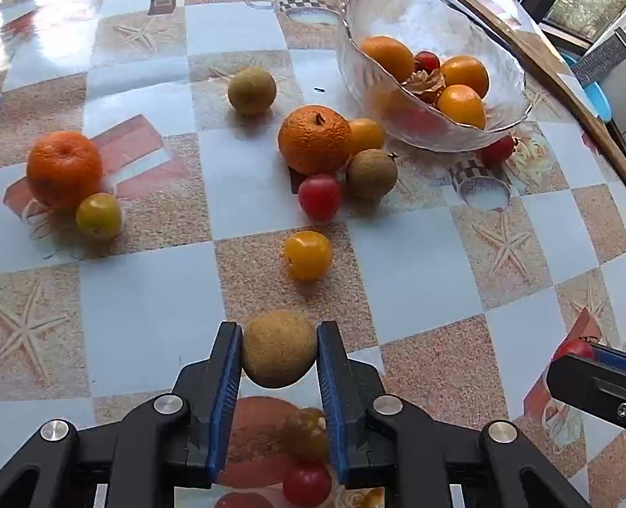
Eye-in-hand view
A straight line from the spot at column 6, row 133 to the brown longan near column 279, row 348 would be 204mm long.
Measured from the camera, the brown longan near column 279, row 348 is 108mm away.
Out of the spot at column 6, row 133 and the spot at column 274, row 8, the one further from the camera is the spot at column 274, row 8.
